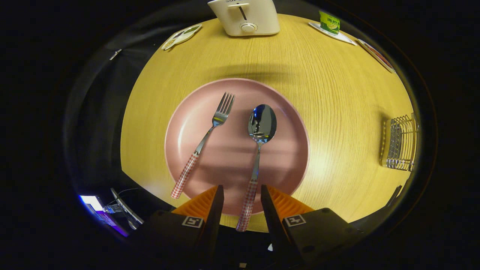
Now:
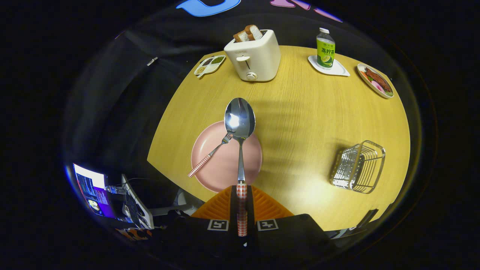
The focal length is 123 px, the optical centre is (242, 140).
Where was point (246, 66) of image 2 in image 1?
[241, 16]
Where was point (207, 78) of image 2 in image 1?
[178, 48]
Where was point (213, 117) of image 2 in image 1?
[192, 87]
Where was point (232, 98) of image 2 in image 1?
[219, 57]
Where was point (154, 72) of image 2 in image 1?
[118, 64]
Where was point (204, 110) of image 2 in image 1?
[177, 80]
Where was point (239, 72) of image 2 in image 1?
[228, 26]
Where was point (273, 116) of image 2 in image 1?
[298, 73]
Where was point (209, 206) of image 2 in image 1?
on the gripper
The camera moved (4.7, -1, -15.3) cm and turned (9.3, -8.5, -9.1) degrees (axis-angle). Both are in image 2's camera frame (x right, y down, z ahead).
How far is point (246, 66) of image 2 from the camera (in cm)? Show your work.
Same point in image 1: (241, 16)
Lens distortion: too large to triangulate
Estimated depth ≈ 28.4 cm
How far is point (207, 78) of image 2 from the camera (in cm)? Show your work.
Same point in image 1: (178, 48)
Lens distortion: too large to triangulate
Estimated depth ≈ 47.8 cm
